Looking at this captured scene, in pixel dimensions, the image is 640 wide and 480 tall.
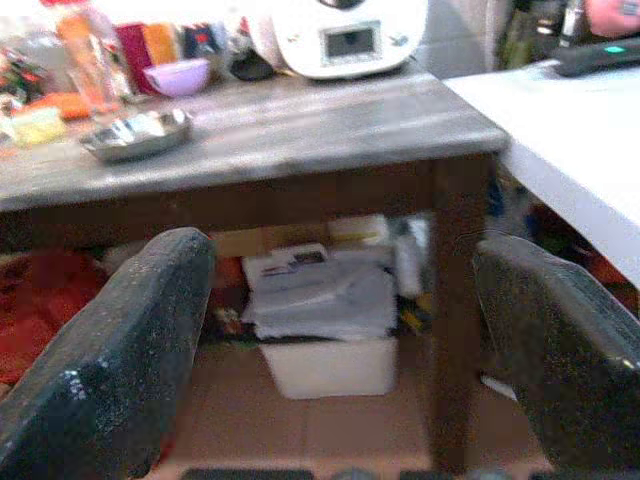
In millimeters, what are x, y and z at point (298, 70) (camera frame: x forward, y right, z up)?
(751, -35, 304)

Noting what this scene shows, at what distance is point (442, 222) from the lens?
48.5 centimetres

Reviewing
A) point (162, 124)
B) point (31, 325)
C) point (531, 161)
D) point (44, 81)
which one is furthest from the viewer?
point (44, 81)

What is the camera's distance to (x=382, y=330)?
84.1 cm

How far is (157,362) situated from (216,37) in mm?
1044

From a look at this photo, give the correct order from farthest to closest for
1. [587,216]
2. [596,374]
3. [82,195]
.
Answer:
[82,195] → [587,216] → [596,374]

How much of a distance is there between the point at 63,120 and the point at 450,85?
768mm

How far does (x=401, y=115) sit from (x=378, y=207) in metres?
0.126

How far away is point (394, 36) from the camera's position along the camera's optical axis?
28.32 inches

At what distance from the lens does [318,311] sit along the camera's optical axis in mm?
893

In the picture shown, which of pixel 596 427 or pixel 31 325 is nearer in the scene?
pixel 596 427

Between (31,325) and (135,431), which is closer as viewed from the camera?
(135,431)

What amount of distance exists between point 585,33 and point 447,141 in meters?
0.410

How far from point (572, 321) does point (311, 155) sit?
1.231 ft

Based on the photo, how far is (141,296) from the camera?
67 millimetres

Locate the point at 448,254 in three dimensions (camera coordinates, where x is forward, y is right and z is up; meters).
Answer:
(0.509, 0.165, -0.026)

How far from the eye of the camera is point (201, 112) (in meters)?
0.724

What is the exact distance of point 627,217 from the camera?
0.816 ft

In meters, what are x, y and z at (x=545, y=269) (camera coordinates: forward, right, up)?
(0.077, 0.043, -0.007)

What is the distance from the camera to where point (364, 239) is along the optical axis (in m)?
1.056

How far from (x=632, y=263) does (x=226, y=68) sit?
3.124 feet

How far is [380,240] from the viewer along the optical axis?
104.5 centimetres

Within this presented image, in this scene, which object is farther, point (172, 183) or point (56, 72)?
point (56, 72)
